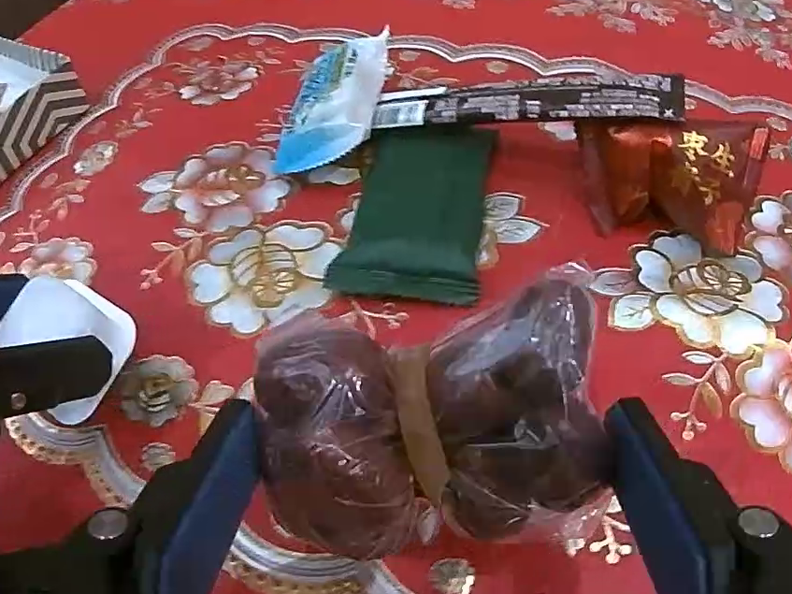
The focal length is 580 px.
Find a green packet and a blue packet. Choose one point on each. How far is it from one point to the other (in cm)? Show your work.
Green packet: at (415, 235), depth ~ 20.6 cm
Blue packet: at (332, 112), depth ~ 22.9 cm
Offset in the image plane ~ 6.2 cm
Depth offset = 22.9 - 20.6 = 2.3 cm
Distance = sqrt(offset in the image plane**2 + depth offset**2) = sqrt(6.2**2 + 2.3**2) = 6.6 cm
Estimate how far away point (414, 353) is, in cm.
11.0
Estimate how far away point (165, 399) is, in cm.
17.8
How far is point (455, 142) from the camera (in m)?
0.24
